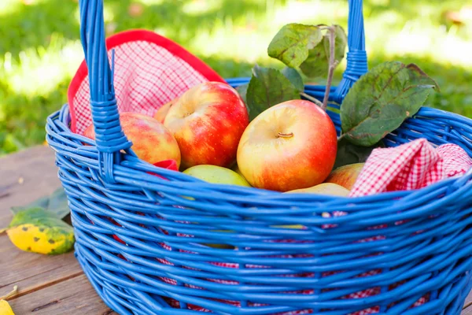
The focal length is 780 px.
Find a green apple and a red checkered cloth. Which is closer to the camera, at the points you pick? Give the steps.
Green apple: at (216, 175), depth: about 56.8 cm
Red checkered cloth: at (140, 75), depth: about 68.5 cm
Compare the depths: 56.8 < 68.5
Answer: green apple
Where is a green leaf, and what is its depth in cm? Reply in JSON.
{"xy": [383, 101], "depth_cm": 61.8}
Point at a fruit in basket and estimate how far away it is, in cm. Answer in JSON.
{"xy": [288, 147], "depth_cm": 56.1}
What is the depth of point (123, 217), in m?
0.50
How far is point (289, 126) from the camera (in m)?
0.57
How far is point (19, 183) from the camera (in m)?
0.76
